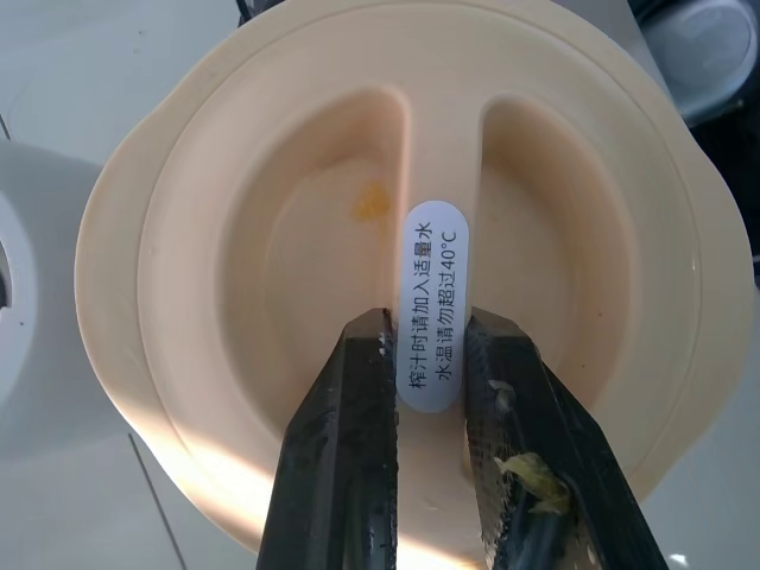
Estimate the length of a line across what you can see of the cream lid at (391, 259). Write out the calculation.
Real size ≈ 14.4 cm
Edge pixels: (76, 299), (738, 217)
Size in pixels = √((738 − 76)² + (299 − 217)²) = 667 px
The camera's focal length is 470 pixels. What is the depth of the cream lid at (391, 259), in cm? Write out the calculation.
Depth = focal length × real size ÷ size in pixels = 470 × 14.4 ÷ 667 = 10.1 cm
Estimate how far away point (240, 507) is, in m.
0.097
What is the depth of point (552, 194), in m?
0.115
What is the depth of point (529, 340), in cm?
8.1
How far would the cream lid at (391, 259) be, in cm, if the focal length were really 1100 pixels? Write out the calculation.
Depth = focal length × real size ÷ size in pixels = 1100 × 14.4 ÷ 667 = 23.7 cm
